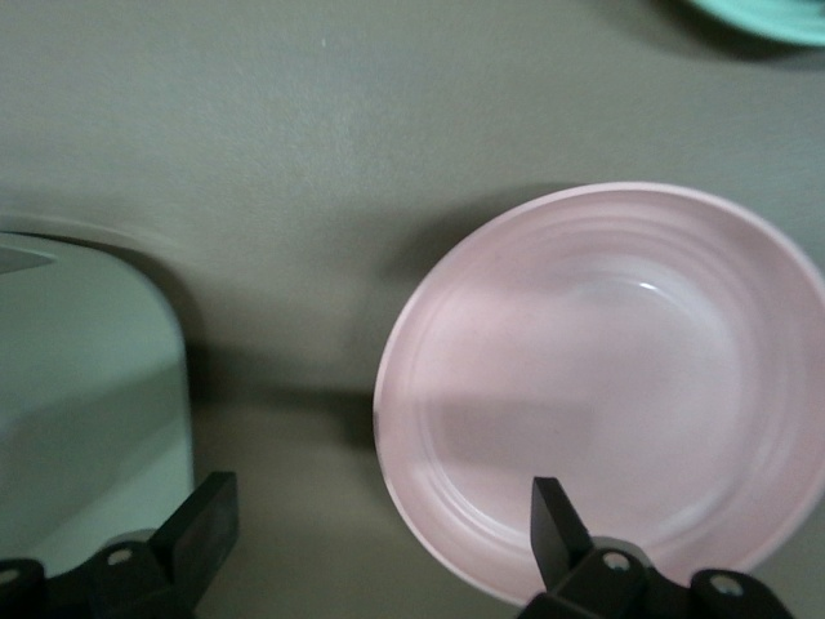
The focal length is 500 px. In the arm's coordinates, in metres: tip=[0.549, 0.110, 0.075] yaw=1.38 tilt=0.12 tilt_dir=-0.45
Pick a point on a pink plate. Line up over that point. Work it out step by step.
Pink plate: at (616, 341)
Spot straight below the gripper: (397, 425)
Error right in the picture ≈ 0.100 m
Error up in the picture ≈ 0.034 m
Picture right, in the arm's axes = (cos(yaw), sin(yaw)) = (cos(1.38), sin(1.38)) = (0.190, 0.982)
Picture up, in the arm's axes = (-sin(yaw), cos(yaw)) = (-0.982, 0.190)
Move = error right × picture right + error up × picture up = 0.100 × (0.190, 0.982) + 0.034 × (-0.982, 0.190) = (-0.014, 0.105) m
Goal = tip + move = (0.549, 0.110) + (-0.014, 0.105) = (0.535, 0.215) m
Length of the move = √((-0.014)² + 0.105²) = 0.106 m
Lined up before moving (within 0.02 m)? 0.106 ≥ 0.02, so no
